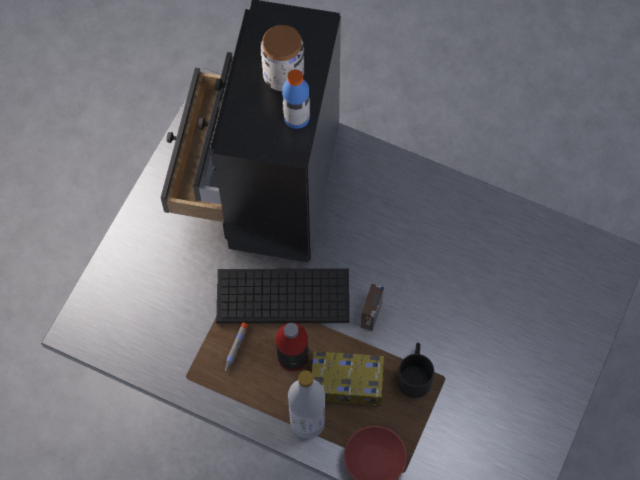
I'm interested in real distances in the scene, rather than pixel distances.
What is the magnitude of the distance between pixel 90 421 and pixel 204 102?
1.04 m

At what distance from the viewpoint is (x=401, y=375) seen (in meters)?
2.96

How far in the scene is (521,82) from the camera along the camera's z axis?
4.10m

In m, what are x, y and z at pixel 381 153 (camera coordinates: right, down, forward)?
(0.147, -0.207, 3.195)

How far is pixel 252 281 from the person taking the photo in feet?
9.97

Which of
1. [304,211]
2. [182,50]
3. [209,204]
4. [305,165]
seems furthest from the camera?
[182,50]

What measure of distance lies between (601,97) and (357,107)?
0.75 m

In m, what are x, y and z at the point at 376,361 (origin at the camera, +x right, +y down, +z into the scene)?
(0.124, 0.266, 2.913)

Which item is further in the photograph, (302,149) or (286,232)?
(286,232)

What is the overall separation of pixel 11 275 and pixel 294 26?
1450 millimetres

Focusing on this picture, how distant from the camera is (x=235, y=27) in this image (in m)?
4.19

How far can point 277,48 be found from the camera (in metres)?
2.62

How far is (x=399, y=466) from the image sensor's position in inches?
112.37

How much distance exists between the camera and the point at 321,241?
3099mm

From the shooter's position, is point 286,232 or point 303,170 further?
point 286,232

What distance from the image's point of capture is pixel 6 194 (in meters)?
3.95

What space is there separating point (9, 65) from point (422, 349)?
1835 mm
